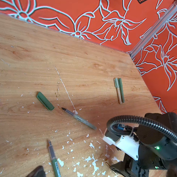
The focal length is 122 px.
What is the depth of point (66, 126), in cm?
34.3
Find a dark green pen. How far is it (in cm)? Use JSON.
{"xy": [57, 170], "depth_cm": 27.2}
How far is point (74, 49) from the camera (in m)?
0.534
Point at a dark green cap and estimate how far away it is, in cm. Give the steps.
Location: (45, 101)
Edges: (37, 93), (52, 109)
Apparent span = sqrt((52 - 37)^2 + (109 - 93)^2) = 22 px
Actual span: about 5.9 cm
Depth = focal length * actual span / apparent span = 122 * 5.9 / 22 = 32.7 cm
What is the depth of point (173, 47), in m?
0.724
